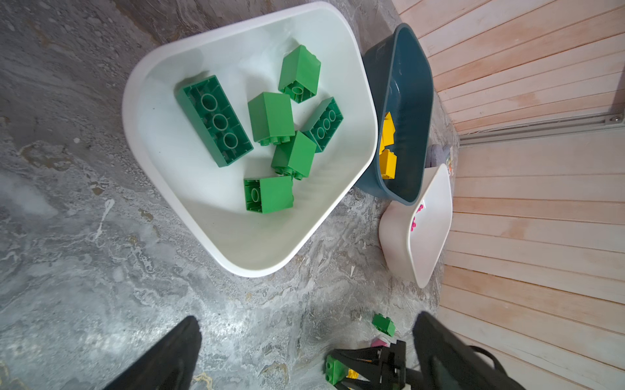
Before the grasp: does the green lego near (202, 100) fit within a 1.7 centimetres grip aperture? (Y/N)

N

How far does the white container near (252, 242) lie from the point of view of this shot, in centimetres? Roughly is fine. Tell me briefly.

The z-distance from the camera to the white container near (252, 242) is 22 centimetres.

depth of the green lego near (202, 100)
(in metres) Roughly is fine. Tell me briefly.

The estimated depth of the green lego near (202, 100) from the camera is 0.18 metres.

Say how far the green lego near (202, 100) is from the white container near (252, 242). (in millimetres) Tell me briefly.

The distance from the green lego near (202, 100) to the white container near (252, 242) is 125 millimetres.

